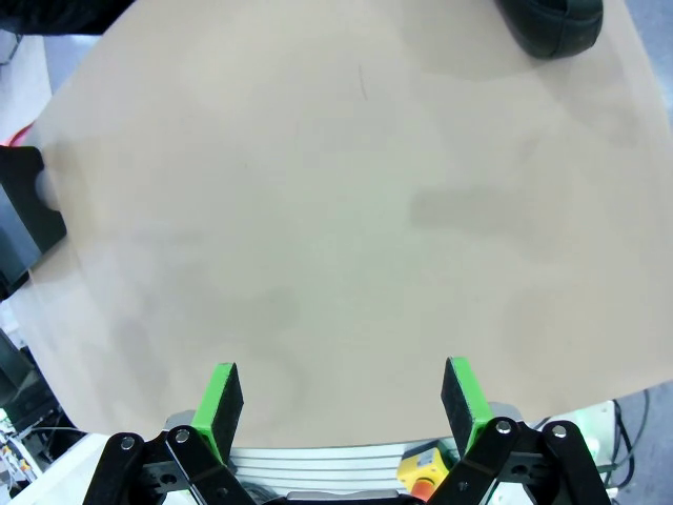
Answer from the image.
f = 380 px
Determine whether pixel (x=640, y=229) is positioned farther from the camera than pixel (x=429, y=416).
No

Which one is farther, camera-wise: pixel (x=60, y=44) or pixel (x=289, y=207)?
Pixel (x=60, y=44)

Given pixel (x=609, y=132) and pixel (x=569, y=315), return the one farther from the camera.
Pixel (x=569, y=315)

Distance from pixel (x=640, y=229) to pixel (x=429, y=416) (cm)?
Around 27.7 centimetres

